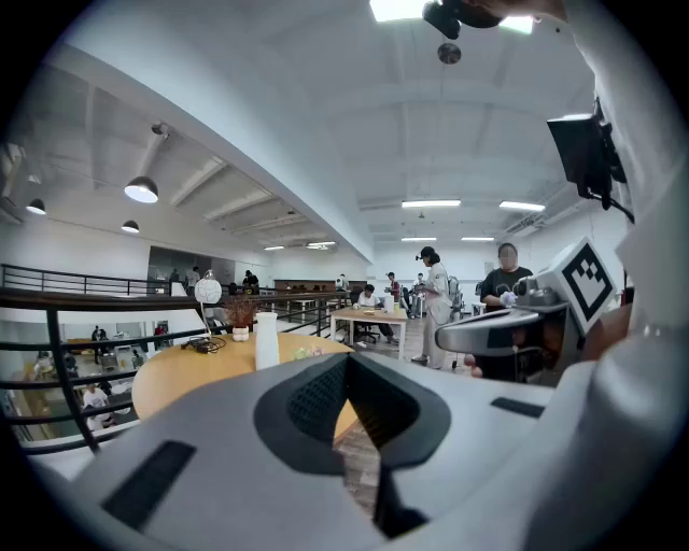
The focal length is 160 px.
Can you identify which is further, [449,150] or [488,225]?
[488,225]

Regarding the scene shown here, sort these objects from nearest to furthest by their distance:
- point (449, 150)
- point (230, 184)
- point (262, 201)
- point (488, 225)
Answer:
point (449, 150) → point (230, 184) → point (262, 201) → point (488, 225)

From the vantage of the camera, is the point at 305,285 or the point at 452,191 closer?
the point at 452,191

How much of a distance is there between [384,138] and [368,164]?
65.6 centimetres

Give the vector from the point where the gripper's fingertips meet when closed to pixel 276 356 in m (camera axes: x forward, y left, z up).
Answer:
(0.414, 0.258, -0.238)

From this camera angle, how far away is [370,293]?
3110 mm

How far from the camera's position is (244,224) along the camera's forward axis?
5.160 metres

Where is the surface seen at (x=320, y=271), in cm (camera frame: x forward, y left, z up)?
(595.3, 93.9, 15.9)

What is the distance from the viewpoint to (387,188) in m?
3.508

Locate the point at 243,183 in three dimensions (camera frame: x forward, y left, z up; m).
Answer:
(3.185, 2.420, 2.208)

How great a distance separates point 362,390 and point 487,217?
21.199 ft

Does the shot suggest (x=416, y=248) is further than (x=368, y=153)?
Yes

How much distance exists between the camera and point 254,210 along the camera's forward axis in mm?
4353

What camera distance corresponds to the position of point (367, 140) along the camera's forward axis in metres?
2.274

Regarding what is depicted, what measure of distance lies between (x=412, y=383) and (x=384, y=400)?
18 millimetres

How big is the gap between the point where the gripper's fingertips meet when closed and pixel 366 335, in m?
3.259

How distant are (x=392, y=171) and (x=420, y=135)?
980 millimetres

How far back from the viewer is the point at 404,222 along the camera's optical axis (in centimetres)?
494.8

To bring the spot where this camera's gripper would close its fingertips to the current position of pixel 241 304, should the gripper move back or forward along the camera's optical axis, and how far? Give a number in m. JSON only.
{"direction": "forward", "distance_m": 0.713}

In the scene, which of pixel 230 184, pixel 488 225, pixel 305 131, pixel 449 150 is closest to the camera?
pixel 305 131

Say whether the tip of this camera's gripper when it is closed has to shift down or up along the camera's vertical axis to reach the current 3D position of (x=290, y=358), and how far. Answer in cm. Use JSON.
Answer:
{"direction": "down", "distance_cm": 31.8}

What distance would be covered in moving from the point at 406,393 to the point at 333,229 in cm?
286.1

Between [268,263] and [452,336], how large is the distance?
262.60 inches

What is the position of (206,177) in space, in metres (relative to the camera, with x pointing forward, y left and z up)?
(2.605, 3.099, 2.207)

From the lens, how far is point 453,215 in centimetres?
435.0

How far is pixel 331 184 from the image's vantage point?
2504 millimetres

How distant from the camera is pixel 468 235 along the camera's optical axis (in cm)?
499.4
